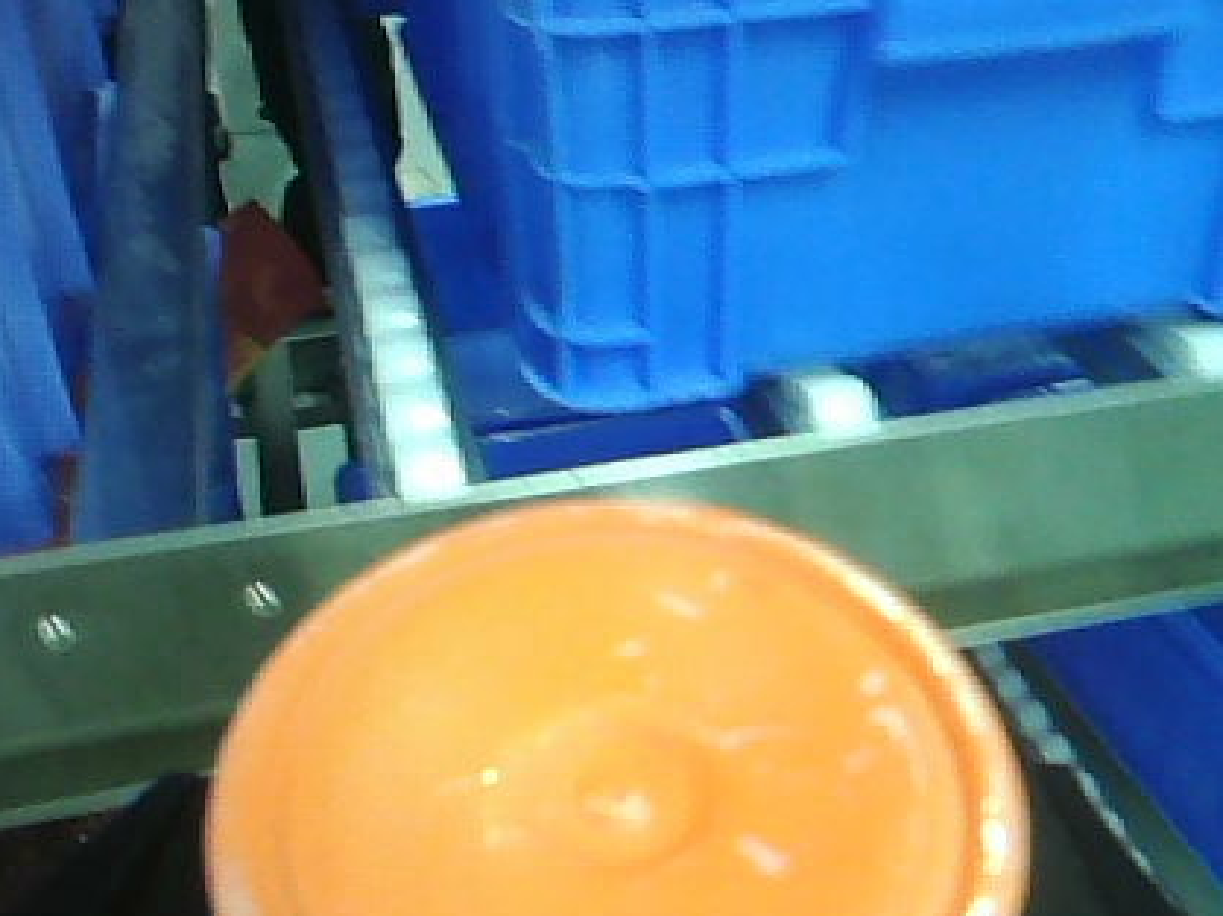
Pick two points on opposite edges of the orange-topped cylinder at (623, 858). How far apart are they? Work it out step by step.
Physical size ~ 4.8 cm
Endpoints: (206, 858), (1028, 858)
Size in pixels = 1028 - 206 = 822 px
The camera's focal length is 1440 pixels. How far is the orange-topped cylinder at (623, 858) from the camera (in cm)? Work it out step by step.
Distance from the camera = focal length * physical size / size in pixels = 1440 * 4.8 / 822 = 8.4 cm
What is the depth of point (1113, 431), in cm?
50.0
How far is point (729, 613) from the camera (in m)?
0.095
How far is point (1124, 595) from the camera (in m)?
0.527
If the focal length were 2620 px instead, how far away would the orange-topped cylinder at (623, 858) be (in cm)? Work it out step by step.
Distance from the camera = focal length * physical size / size in pixels = 2620 * 4.8 / 822 = 15.3 cm
